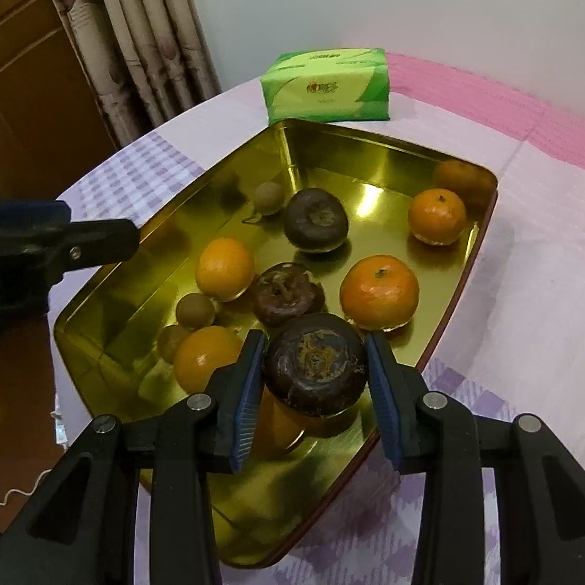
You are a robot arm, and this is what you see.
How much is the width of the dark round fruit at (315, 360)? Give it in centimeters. 3.5 cm
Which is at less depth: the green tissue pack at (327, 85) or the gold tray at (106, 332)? the gold tray
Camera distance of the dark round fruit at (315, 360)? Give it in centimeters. 10.3 cm
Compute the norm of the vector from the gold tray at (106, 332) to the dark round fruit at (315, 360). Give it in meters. 0.162 m
